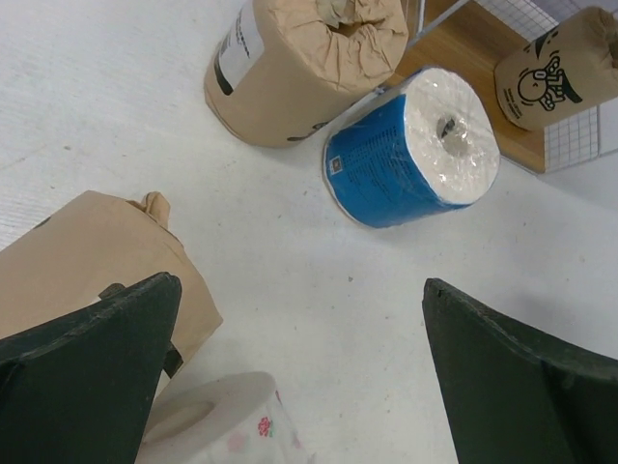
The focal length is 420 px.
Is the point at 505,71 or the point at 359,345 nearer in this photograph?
the point at 359,345

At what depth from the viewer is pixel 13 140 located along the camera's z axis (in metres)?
0.265

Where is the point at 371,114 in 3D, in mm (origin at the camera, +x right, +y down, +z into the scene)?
(49, -92, 327)

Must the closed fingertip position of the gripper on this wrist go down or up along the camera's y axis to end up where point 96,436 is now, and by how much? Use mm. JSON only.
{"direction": "down", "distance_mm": 28}

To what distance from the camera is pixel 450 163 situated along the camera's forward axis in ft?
1.023

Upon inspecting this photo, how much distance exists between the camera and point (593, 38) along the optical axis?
1.399ft

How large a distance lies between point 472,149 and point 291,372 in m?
0.228

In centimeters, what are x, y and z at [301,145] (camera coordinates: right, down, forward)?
(-0.6, -7.7, 37.5)

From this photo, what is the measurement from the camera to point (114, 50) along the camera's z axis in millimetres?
306

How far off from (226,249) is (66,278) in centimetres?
14.5

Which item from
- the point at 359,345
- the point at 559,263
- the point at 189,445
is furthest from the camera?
the point at 559,263

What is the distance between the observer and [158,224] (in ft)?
0.700

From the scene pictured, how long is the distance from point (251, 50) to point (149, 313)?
20.1 cm

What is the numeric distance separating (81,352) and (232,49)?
24.8cm

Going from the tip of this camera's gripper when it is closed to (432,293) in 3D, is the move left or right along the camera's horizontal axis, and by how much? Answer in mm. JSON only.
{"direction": "right", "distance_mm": 45}

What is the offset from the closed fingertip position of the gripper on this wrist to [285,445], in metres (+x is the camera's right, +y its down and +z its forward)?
(-0.009, 0.093, 0.069)

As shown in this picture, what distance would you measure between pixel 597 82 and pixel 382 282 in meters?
0.315

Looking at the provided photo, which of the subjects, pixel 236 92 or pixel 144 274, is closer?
pixel 144 274

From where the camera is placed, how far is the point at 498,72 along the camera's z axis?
0.516m

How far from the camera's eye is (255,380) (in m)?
0.252

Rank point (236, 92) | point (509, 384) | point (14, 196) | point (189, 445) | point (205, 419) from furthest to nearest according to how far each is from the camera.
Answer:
point (236, 92)
point (14, 196)
point (205, 419)
point (189, 445)
point (509, 384)

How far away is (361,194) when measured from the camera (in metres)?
0.350

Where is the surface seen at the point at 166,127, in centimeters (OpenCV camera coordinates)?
(-10.7, -7.9, 31.6)

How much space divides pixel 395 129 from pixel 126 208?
0.616 feet

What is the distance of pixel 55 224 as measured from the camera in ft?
0.664

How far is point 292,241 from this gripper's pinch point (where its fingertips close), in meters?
0.203

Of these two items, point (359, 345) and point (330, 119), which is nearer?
point (330, 119)
